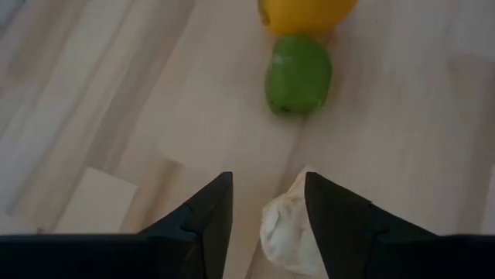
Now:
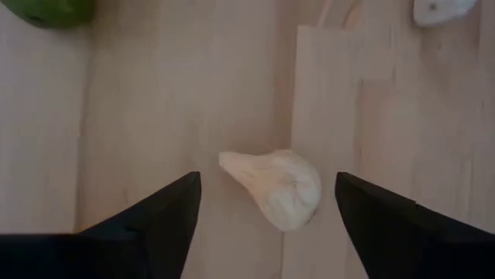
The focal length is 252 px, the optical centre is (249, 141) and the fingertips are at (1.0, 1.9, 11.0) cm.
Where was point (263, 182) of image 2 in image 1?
out of view
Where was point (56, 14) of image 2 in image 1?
[304, 104]
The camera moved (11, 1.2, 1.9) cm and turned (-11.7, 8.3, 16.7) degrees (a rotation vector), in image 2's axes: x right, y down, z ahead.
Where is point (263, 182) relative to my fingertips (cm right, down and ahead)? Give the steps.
In image 1: out of view, so can't triangulate
Depth: about 15.9 cm
Right of the camera = (x - centre x) * depth / focal length = (263 - 249) * 15.9 / 252 = 0.9 cm
Down from the camera = (y - centre y) * depth / focal length = (182 - 141) * 15.9 / 252 = 2.6 cm
From the fingertips = (right, down, depth) - fingertips = (0.9, 2.6, 15.9) - (1.0, 1.9, 11.0) = (-0.1, 0.7, 4.9) cm
Would the fingertips close on that exact spot? no
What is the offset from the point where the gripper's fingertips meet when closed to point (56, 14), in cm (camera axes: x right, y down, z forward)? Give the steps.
In image 1: (304, 104)
Lens distortion: small
Without the rotation = (304, 104) rotated by (11.7, -8.3, -16.7) degrees = (248, 41)
Shift in x = 248 - 56 = 192 px
Pixels from centre = 248 - 249 = -1 px
Depth = (focal length * move right - pixels from centre * move ahead) / shift = (252 * 11 - (-1) * 1.9) / 192 = (2772 - (-1.9)) / 192 = 2773.9 / 192 = 14.4 cm
Right of the camera: about -11.2 cm
Down from the camera: about -7.4 cm
From the fingertips = (right, down, depth) - fingertips = (-11.2, -7.4, 14.4) - (1.0, 1.9, 11.0) = (-12.2, -9.3, 3.4) cm
Would the fingertips close on that exact spot? no
